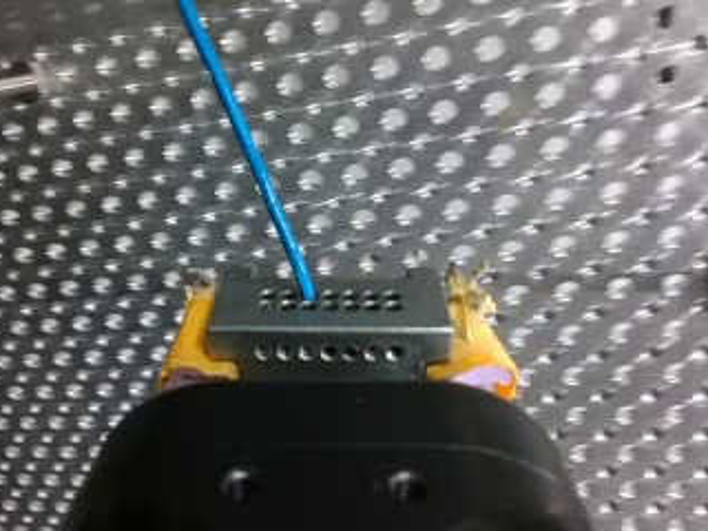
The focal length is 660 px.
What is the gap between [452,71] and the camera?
25.7 centimetres

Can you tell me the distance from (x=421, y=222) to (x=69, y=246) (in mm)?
176

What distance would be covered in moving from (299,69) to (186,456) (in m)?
0.22

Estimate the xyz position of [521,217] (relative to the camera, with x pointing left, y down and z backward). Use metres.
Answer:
(-0.068, -0.019, -0.272)

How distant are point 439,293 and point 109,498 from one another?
0.07m

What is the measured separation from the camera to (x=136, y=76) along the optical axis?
0.29 meters

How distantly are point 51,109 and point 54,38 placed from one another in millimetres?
31

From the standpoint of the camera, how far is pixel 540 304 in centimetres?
28.3

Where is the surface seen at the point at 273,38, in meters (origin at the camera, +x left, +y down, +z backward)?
(0.033, -0.091, -0.267)

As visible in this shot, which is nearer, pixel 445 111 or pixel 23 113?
pixel 445 111

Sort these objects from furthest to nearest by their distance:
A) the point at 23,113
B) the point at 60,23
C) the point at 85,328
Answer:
the point at 85,328 > the point at 23,113 > the point at 60,23

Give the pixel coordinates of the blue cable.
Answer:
(248, 144)

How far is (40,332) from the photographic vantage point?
0.35 metres

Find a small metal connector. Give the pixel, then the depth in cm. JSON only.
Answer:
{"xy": [328, 310], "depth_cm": 12.5}

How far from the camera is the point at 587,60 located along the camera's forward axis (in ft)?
0.81

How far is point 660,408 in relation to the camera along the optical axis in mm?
289

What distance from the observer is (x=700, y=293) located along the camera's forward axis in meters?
0.27

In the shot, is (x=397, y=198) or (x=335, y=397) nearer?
(x=335, y=397)

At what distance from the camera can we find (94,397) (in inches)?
14.14
